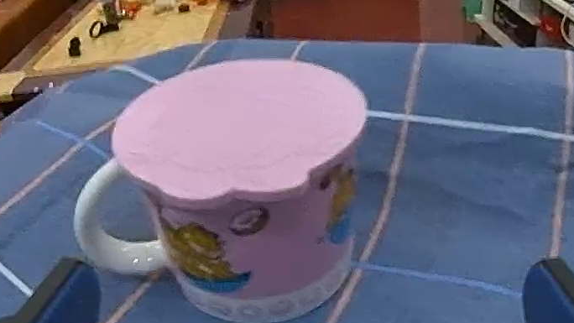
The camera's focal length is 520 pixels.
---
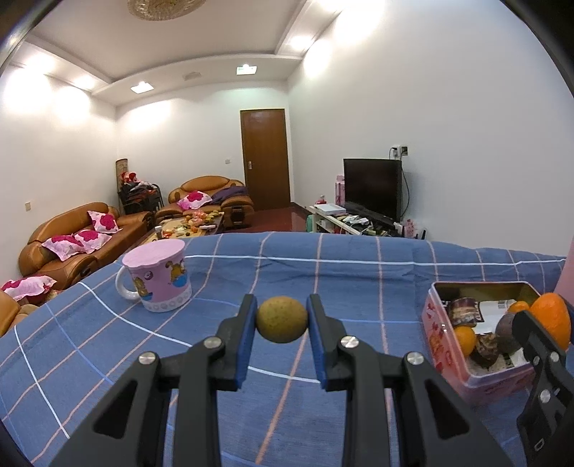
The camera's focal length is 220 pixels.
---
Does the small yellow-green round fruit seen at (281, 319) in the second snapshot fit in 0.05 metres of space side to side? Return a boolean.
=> true
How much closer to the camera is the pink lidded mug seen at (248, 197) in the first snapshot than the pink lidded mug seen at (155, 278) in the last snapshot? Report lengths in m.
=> 0.096 metres
